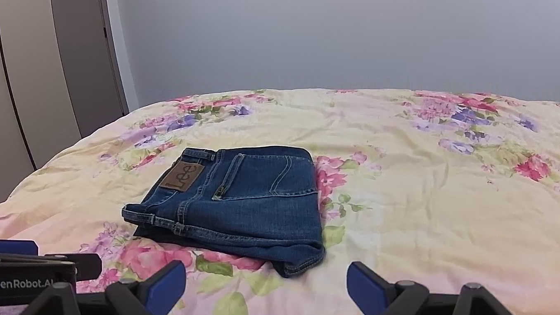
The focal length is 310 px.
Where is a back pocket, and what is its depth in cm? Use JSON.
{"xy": [251, 175], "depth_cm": 46.0}
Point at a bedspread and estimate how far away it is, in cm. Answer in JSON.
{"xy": [441, 190], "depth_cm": 41.7}
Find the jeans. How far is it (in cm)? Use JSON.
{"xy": [240, 201], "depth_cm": 39.5}
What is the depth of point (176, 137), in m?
0.76
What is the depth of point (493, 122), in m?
0.61
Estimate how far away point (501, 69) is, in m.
1.46
